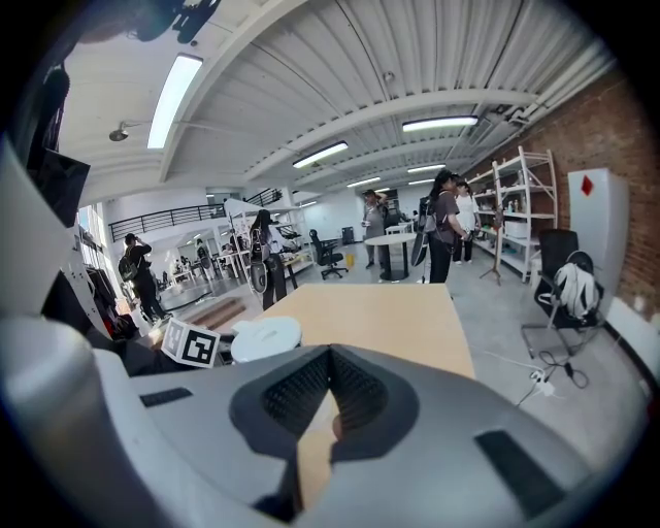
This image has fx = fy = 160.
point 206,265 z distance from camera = 4.65 metres.
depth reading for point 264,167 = 2.83 metres.
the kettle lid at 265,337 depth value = 0.26 metres.
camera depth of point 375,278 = 2.94 metres.
